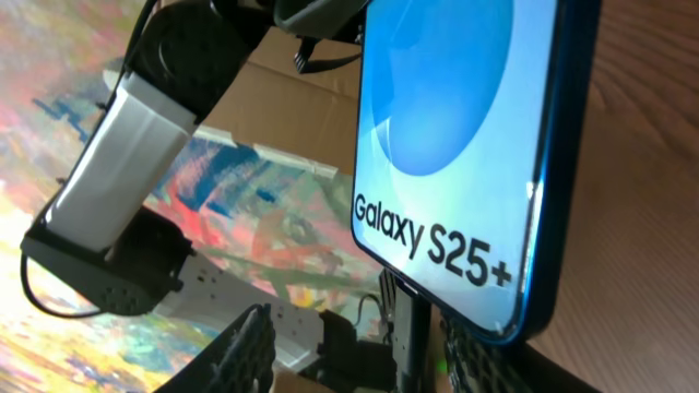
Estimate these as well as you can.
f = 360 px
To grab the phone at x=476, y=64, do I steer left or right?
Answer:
I'd say right.
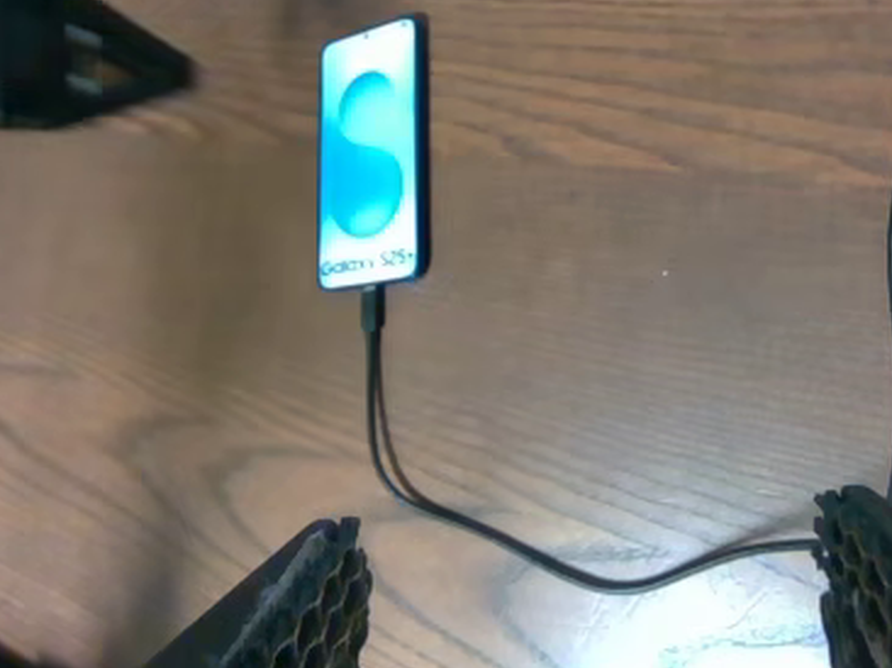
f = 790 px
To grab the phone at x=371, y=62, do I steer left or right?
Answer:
I'd say left.
